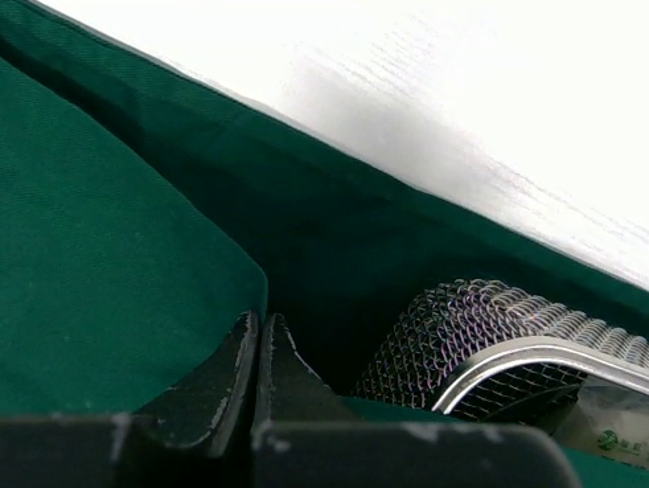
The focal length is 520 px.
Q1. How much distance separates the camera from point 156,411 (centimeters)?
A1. 7.6 cm

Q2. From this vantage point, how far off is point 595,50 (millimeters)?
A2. 178 mm

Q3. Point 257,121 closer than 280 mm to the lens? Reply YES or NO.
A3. YES

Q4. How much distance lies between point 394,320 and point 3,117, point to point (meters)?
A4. 0.159 m

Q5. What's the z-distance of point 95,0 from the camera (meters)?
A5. 0.158 m

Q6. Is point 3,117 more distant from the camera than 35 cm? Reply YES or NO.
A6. NO

